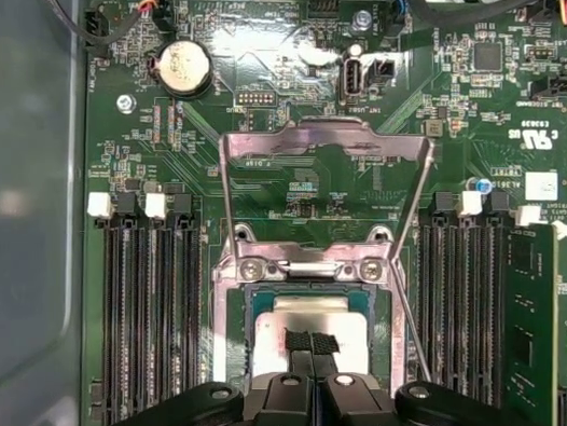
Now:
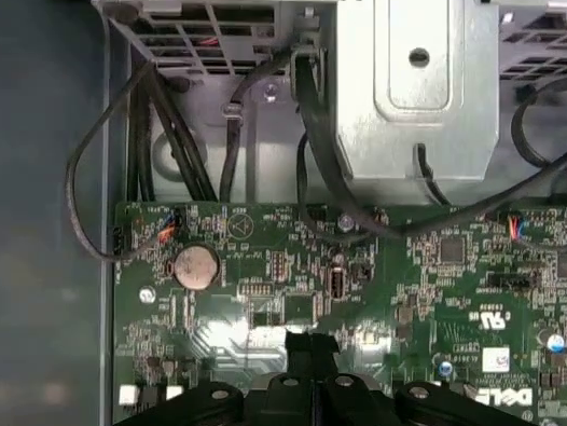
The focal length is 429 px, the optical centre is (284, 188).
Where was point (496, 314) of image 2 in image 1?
[541, 132]
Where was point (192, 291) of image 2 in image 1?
[179, 100]
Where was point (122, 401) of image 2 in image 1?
[93, 213]
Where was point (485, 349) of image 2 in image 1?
[528, 174]
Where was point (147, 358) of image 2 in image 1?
[125, 180]
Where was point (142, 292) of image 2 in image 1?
[121, 100]
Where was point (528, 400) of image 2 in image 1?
out of view
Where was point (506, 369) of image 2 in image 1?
[553, 197]
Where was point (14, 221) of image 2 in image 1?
out of view
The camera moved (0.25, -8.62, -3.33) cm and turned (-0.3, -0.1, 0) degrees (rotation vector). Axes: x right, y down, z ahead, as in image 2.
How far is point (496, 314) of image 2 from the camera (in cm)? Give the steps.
In image 1: (541, 132)
Lens distortion: small
Corrected for the turn = (541, 132) rotated by (0.3, 0.1, 0) degrees = (542, 130)
Shift in y = 130 - 314 = -184 px
Pixels from centre = 130 - 188 = -58 px
Depth = (focal length · move down - pixels from centre · move ahead) / shift = (429 · (-8.62) - (-58) · (-3.33)) / (-184) = (-3697.98 - 193.14) / (-184) = -3891.12 / (-184) = 21.1 cm
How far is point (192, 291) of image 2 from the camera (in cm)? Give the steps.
In image 1: (179, 100)
Lens distortion: small
Corrected for the turn = (179, 100) rotated by (0.3, 0.1, 0) degrees = (180, 98)
Shift in y = 98 - 291 = -193 px
Pixels from centre = 98 - 188 = -90 px
Depth = (focal length · move down - pixels from centre · move ahead) / shift = (429 · (-8.62) - (-90) · (-3.33)) / (-193) = (-3697.98 - 299.7) / (-193) = -3997.68 / (-193) = 20.7 cm
